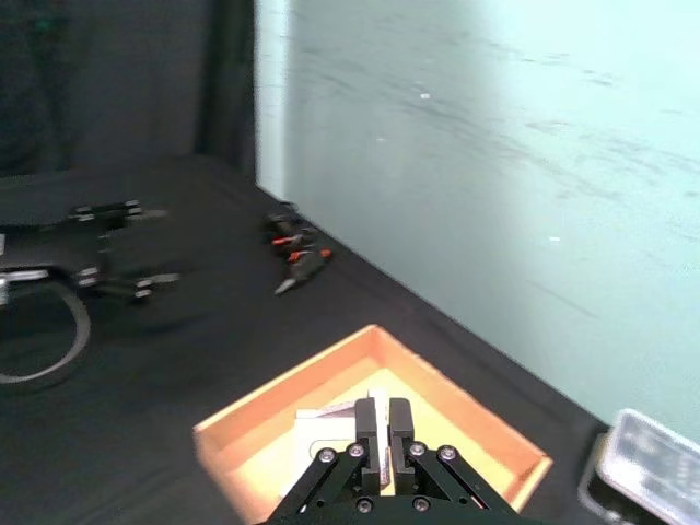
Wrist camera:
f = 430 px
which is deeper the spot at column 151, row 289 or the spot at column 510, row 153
The more distant is the spot at column 510, row 153.
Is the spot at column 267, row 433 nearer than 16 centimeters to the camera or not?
no
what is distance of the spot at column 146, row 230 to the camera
60.4 centimeters, roughly.
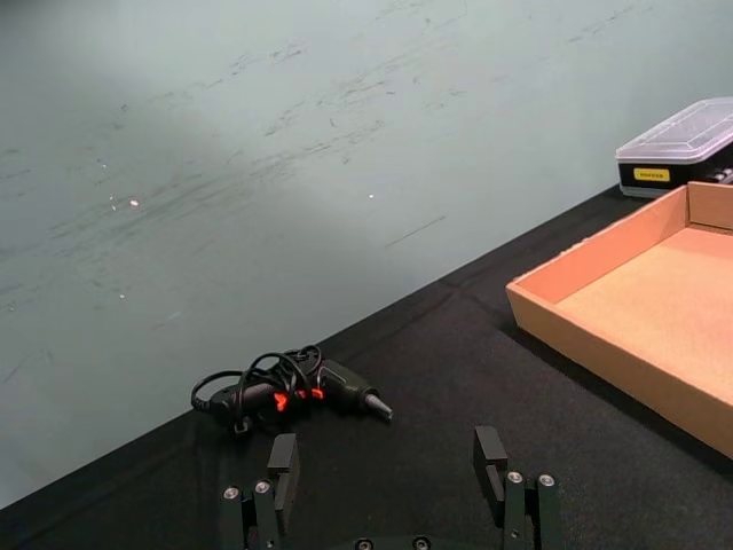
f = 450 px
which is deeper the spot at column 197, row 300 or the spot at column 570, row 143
The more distant is the spot at column 570, row 143.
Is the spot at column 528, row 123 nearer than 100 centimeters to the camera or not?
yes
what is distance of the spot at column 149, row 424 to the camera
72.9 centimeters, roughly.
